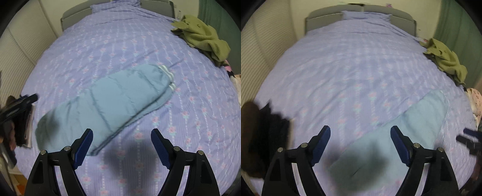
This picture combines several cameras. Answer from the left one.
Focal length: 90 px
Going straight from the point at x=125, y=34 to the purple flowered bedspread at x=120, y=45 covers 0.137 m.
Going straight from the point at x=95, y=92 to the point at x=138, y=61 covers 0.223 m.
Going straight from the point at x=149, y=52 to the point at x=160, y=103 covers 0.248 m.
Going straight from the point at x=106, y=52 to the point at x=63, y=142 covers 0.409 m.
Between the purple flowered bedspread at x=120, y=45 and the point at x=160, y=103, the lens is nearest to the point at x=160, y=103.
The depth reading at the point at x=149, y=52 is 0.360 m.
